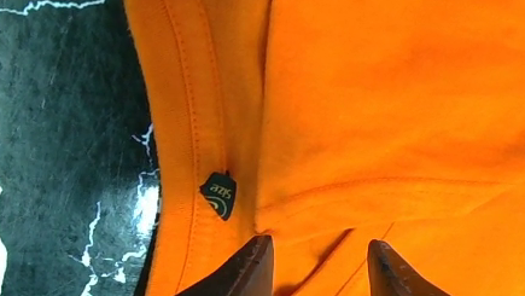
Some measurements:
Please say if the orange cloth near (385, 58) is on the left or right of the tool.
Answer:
right
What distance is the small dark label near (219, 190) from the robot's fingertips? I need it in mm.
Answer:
40 mm
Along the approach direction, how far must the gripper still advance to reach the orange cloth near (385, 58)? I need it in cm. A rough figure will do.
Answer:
6 cm
